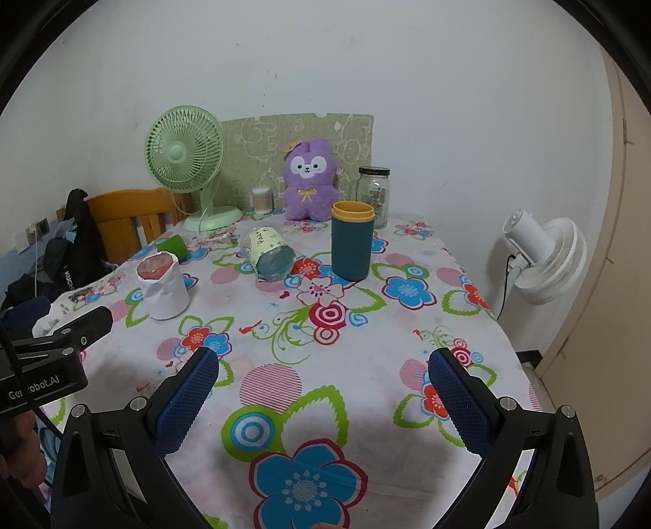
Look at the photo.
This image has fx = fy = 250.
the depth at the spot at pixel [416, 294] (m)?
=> 0.343 m
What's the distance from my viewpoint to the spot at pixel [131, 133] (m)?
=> 0.581 m
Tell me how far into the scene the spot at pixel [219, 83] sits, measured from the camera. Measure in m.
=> 0.521 m
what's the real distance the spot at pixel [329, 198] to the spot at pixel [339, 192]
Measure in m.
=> 0.096 m
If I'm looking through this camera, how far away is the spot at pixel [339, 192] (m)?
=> 0.679 m
